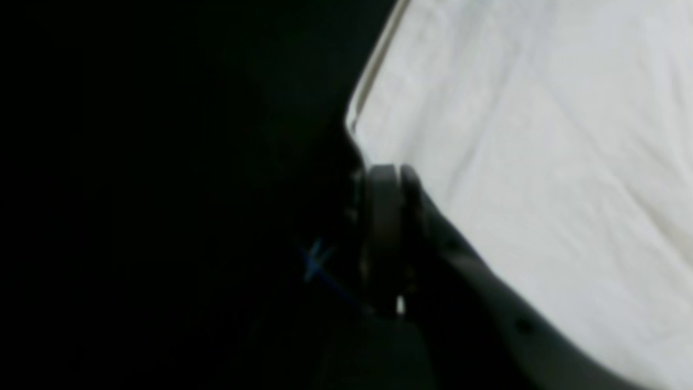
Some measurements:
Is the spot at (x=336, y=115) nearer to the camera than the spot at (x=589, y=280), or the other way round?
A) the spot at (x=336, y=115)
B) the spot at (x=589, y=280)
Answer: A
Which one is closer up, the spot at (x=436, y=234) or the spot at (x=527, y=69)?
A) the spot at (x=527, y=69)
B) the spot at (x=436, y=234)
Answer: B
